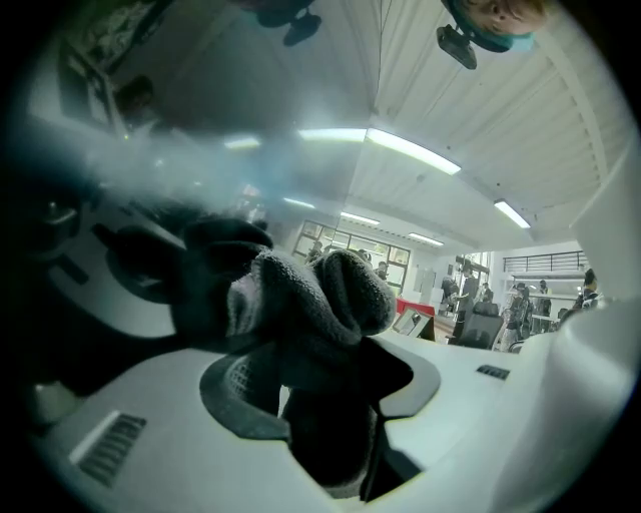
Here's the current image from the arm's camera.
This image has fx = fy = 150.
Nearer to camera: the surface at (395, 160), or the surface at (421, 190)?

The surface at (395, 160)

what is distance of the surface at (384, 161) to the camera

2.18 m

The surface at (374, 212) vs the surface at (371, 183): is the first one nearer the camera? (Y/N)

N

